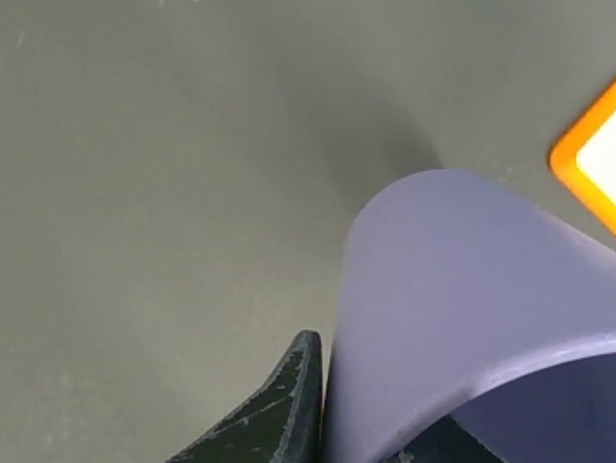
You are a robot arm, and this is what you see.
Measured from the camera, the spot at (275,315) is 10.4 in away.
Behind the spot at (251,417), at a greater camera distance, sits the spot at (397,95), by 5.8 in.
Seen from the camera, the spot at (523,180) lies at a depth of 10.0 in.
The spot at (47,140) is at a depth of 9.8 in.
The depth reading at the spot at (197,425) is 10.9 in.
